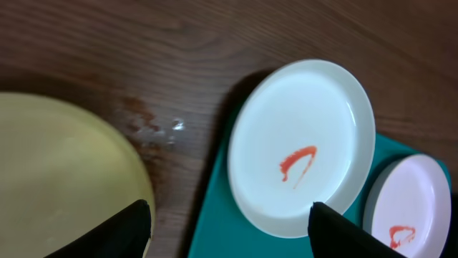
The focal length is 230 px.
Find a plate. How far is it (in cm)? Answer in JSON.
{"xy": [303, 142], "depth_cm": 26.4}
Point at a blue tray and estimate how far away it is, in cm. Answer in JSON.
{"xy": [227, 237], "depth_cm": 24.2}
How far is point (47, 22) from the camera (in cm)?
17.7
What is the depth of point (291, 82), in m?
0.23
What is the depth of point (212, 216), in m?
0.23
